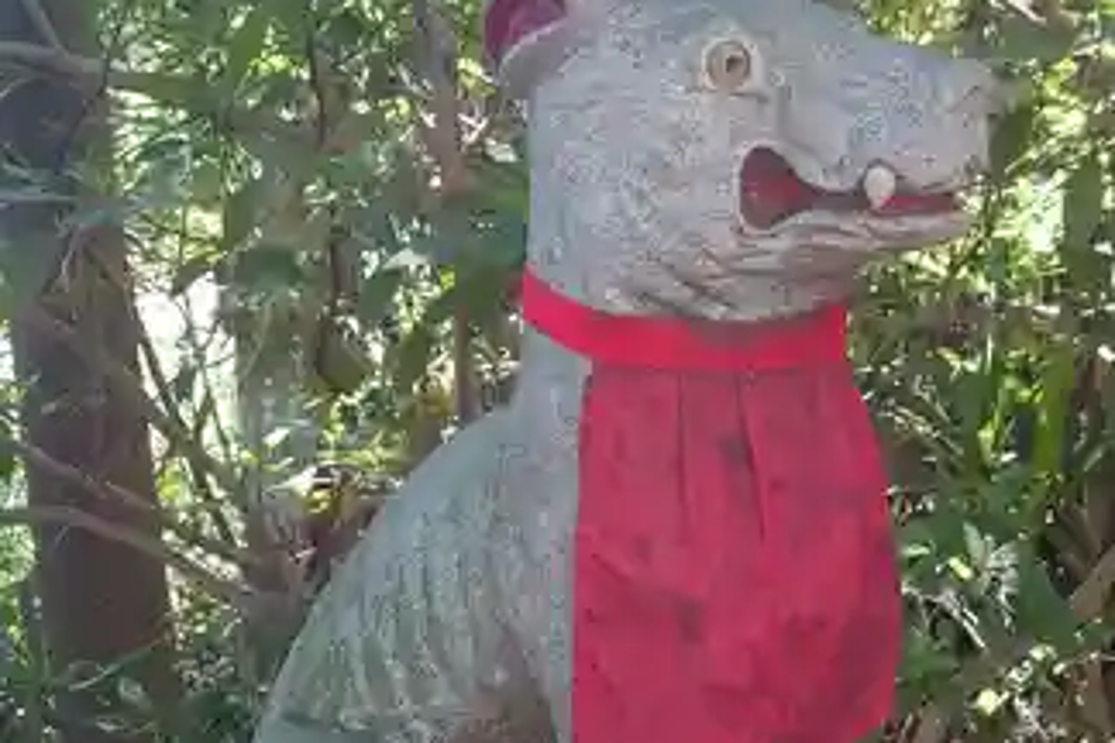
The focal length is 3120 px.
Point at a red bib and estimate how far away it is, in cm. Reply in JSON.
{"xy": [724, 548], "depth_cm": 171.0}
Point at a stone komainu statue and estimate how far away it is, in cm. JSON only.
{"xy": [624, 562], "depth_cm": 170.7}
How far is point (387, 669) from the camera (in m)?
1.852
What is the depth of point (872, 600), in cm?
178.0
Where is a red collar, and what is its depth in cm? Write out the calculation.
Position in the image: (683, 335)
Opposite edges: (524, 318), (844, 352)
Size in pixels = sqrt((844 - 524)^2 + (352 - 318)^2) = 322 px
Real size ≈ 17.7 cm
Depth = focal length * real size / size in pixels = 3120 * 17.7 / 322 = 171.5 cm
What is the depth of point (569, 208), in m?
1.687
